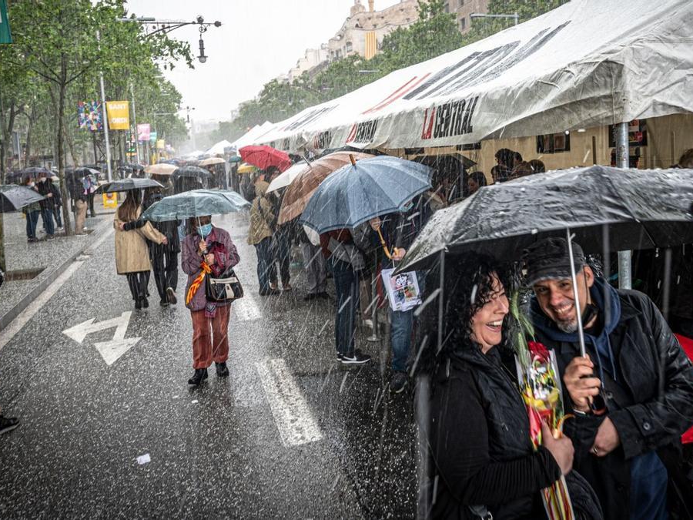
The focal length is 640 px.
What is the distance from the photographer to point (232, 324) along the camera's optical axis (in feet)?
28.9

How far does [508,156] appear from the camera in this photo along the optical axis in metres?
9.60

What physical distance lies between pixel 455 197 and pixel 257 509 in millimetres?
5991

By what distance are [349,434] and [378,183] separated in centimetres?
210

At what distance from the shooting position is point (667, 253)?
16.5ft

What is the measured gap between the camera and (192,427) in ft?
17.7

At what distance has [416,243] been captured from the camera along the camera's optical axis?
2523 millimetres

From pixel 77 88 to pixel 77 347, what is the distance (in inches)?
1039

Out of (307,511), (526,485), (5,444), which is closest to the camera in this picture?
(526,485)

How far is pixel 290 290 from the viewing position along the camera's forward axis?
35.0 feet

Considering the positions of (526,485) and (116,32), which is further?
(116,32)

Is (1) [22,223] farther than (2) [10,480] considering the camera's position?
Yes

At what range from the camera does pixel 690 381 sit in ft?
7.99

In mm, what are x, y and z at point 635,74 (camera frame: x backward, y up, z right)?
(-4298, 1243, 1937)

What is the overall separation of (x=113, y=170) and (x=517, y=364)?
4008 cm

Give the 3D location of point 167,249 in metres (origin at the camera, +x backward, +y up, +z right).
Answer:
(-9.90, 0.17, -2.74)

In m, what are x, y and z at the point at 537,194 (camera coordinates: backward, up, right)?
(-2.21, 0.23, 0.66)

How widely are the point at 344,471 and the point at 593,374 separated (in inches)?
99.6

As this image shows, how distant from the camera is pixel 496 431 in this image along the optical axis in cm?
215

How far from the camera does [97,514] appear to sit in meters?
4.09

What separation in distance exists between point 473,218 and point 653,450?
113 cm

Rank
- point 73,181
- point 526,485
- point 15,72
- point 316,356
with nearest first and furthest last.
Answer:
point 526,485 < point 316,356 < point 15,72 < point 73,181

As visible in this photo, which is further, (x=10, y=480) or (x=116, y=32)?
(x=116, y=32)
